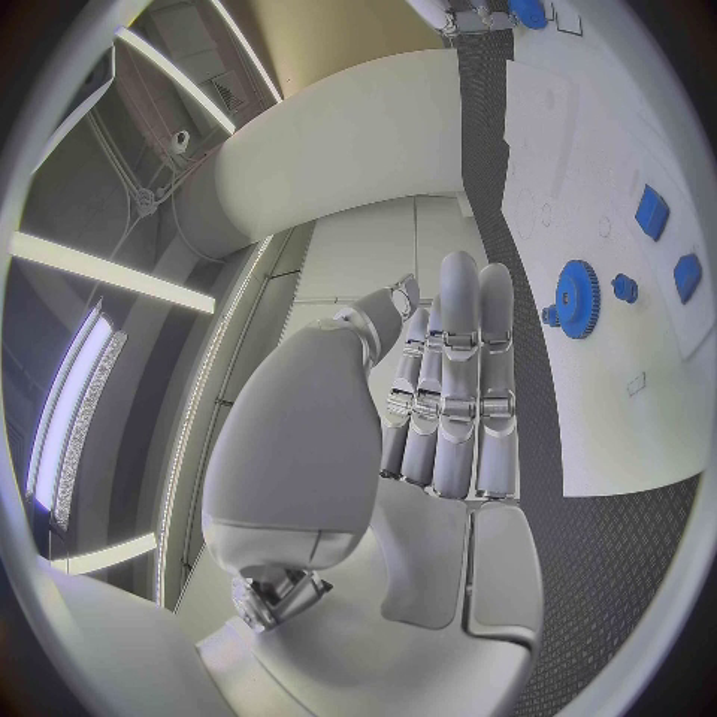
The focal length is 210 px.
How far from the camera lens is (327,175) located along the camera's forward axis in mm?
1029

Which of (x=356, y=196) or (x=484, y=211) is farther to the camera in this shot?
(x=356, y=196)

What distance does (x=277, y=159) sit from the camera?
92.0 cm

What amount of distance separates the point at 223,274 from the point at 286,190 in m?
0.835

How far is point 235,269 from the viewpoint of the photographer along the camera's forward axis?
55.86 inches

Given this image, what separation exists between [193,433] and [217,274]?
43.26 inches

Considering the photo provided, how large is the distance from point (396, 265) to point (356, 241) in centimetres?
35.1

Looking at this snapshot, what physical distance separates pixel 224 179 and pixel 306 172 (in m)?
0.577

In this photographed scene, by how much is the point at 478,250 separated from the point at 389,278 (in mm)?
576

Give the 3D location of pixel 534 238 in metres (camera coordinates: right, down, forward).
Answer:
(0.238, -0.136, 0.204)

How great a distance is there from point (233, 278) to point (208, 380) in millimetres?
659

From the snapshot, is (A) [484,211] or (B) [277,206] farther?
(B) [277,206]

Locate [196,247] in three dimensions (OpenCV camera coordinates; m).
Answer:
(-1.472, -0.807, 1.349)

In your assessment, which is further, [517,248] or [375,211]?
[375,211]

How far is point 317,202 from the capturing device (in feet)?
3.876

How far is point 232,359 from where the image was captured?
1.449 m

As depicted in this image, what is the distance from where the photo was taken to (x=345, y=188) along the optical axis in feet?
3.627

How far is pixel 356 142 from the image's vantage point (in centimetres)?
86.8

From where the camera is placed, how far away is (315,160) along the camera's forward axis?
951 millimetres

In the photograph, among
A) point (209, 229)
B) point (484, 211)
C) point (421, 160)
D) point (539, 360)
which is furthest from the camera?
point (209, 229)

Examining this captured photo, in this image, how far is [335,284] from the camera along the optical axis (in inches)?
48.00

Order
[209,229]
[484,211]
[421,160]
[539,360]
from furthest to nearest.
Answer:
[209,229] → [421,160] → [484,211] → [539,360]

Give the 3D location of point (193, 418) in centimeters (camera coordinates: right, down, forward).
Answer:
(-118.4, 32.8, 111.9)
